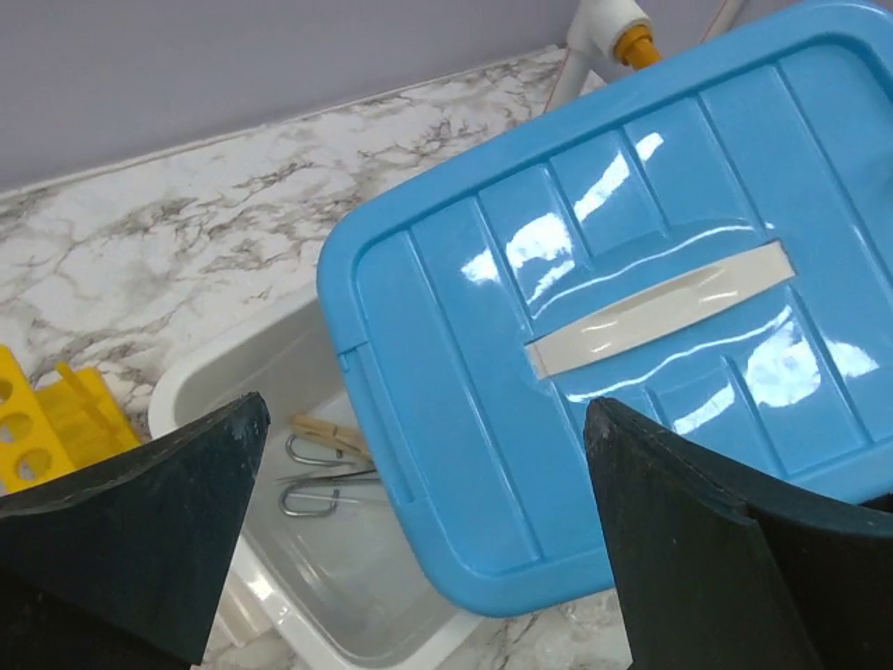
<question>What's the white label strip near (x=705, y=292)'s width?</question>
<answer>0.9 inches.</answer>
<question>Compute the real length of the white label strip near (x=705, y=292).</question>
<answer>5.3 inches.</answer>
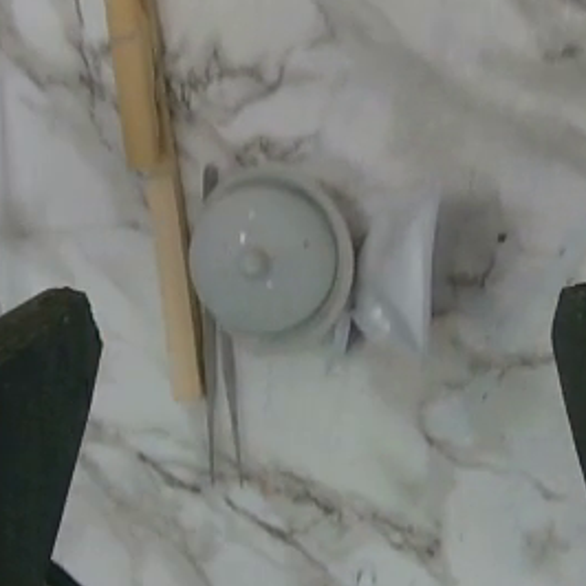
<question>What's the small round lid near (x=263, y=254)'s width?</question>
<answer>2.0 inches.</answer>
